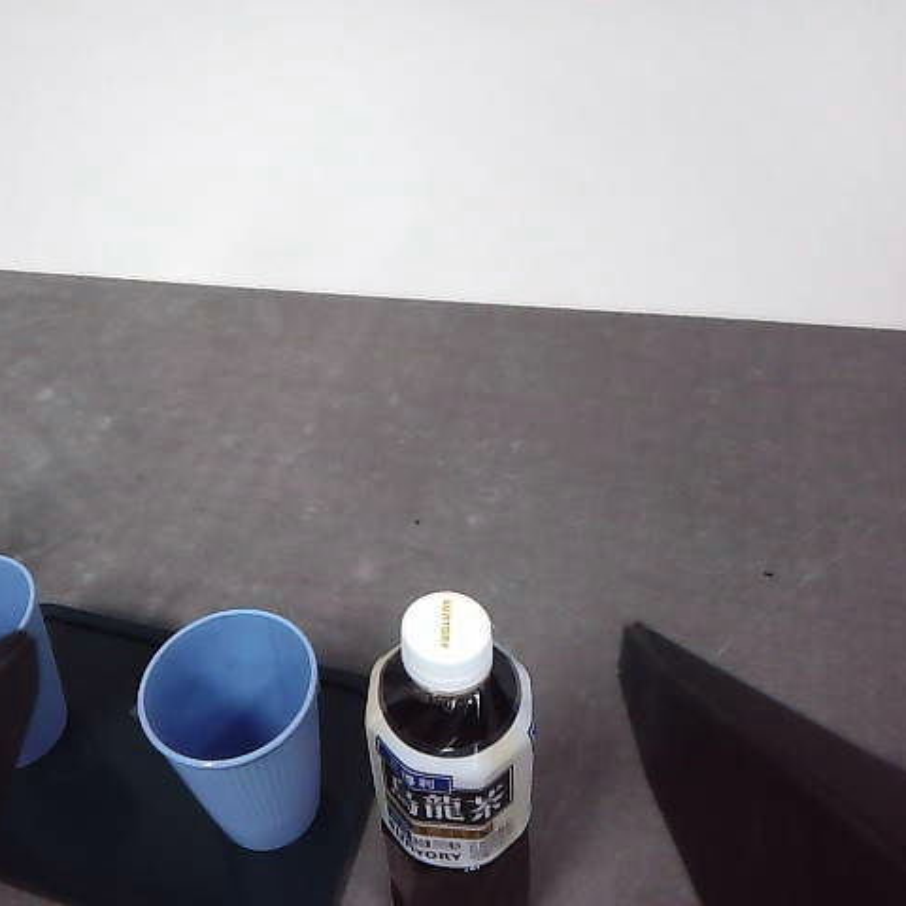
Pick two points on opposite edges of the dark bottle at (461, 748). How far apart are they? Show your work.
Physical size ≈ 5.8 cm
Edge pixels: (369, 748), (533, 748)
Size in the image = 533 − 369 = 164 px
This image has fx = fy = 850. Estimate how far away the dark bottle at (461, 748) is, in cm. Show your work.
Depth = focal length × physical size / size in the image = 850 × 5.8 / 164 = 30.1 cm
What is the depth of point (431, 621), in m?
0.286
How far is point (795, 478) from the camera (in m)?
0.594
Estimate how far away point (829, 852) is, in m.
0.078
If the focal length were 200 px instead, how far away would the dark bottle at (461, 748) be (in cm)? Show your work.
Depth = focal length × physical size / size in the image = 200 × 5.8 / 164 = 7.1 cm
